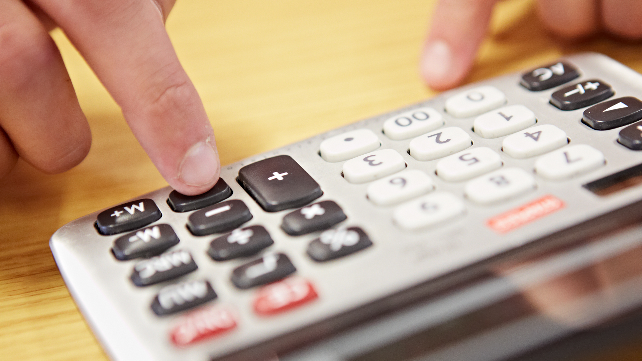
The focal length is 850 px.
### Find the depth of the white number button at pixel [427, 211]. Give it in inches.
6.2 in

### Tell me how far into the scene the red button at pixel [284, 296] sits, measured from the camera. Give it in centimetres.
14.5 cm

